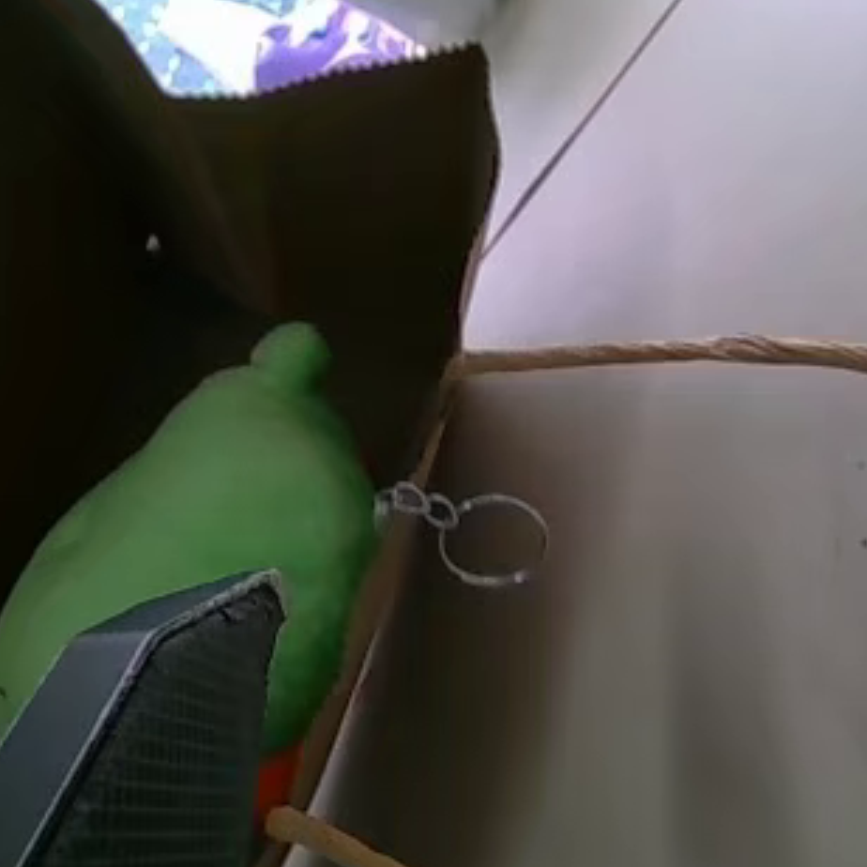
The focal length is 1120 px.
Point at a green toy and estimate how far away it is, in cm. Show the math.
Position in the image: (251, 479)
Endpoints: (59, 524), (373, 544)
Apparent size = √((373 - 59)² + (544 - 524)²) = 315 px
Real size ≈ 5.9 cm
Distance from the camera = focal length · real size / apparent size = 1120 · 5.9 / 315 = 21.0 cm
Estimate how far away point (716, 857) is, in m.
0.145
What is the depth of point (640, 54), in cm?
29.6
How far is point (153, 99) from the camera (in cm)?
21.1
